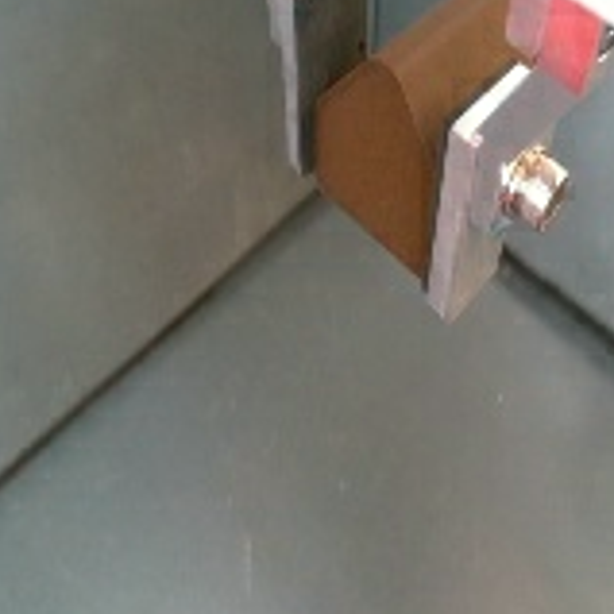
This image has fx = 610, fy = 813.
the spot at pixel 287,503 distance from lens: 256 millimeters
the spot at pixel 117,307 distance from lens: 282 millimeters
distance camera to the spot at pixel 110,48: 278 millimeters
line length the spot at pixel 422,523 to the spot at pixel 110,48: 208 millimeters
